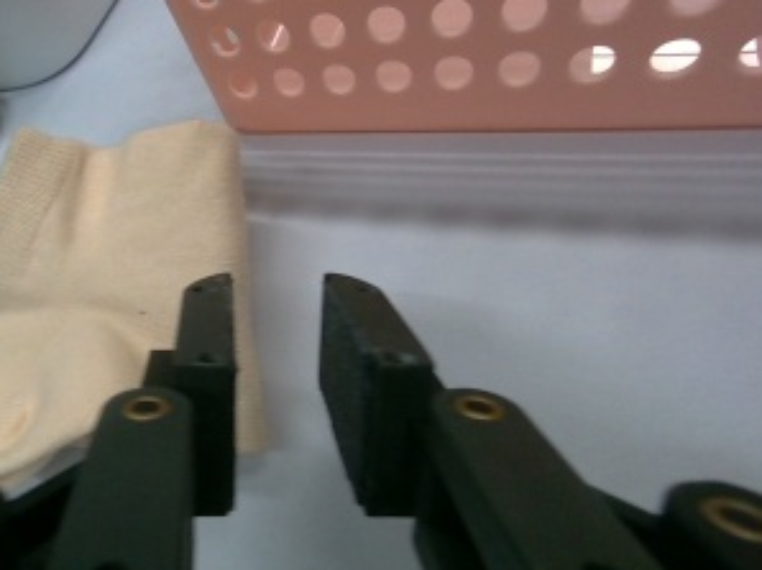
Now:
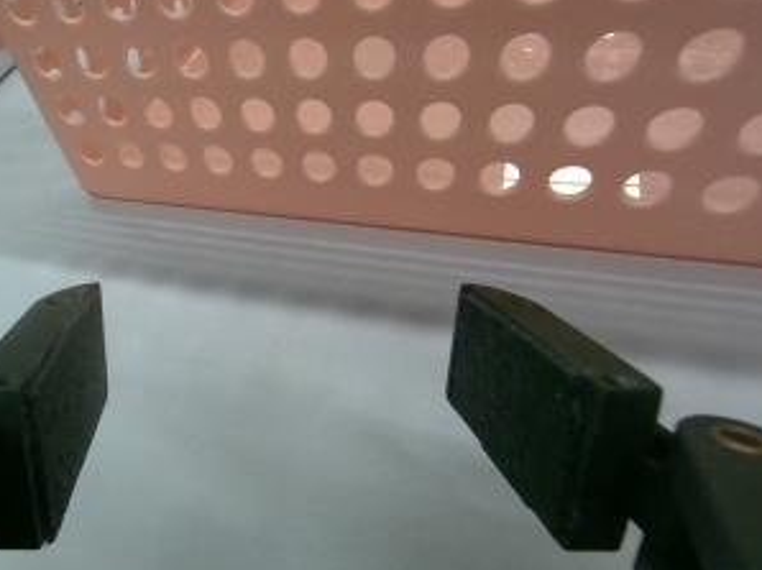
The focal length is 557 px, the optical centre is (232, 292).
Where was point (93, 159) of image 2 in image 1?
[244, 94]
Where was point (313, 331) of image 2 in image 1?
[525, 254]
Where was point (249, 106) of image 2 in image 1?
[440, 8]
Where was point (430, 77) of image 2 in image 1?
out of view
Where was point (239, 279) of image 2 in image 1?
[424, 206]
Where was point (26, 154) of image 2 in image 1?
[154, 97]
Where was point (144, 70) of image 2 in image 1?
out of view
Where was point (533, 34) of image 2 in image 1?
out of view
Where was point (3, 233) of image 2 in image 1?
hidden
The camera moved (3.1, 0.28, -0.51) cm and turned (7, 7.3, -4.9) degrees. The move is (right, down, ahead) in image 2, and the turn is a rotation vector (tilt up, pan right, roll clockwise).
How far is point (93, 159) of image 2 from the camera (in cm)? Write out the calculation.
Match in image 1: (244, 94)
Lens distortion: small
Corrected for the turn = (244, 94) rotated by (-7, -7.3, 4.9) degrees = (187, 166)
Disparity in x = 187 - 93 = 94 px
Pixels from centre = 187 - 232 = -45 px
Depth = (focal length * move right - pixels from centre * move ahead) / disparity = (557 * 3.1 - (-45) * (-0.51)) / 94 = (1726.7 - 22.95) / 94 = 1703.75 / 94 = 18.1 cm
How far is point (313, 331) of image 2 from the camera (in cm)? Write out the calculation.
Match in image 1: (525, 254)
Lens distortion: small
Corrected for the turn = (525, 254) rotated by (-7, -7.3, 4.9) degrees = (439, 343)
Disparity in x = 439 - 313 = 126 px
Pixels from centre = 439 - 232 = 207 px
Depth = (focal length * move right - pixels from centre * move ahead) / disparity = (557 * 3.1 - 207 * (-0.51)) / 126 = (1726.7 - (-105.57)) / 126 = 1832.27 / 126 = 14.5 cm
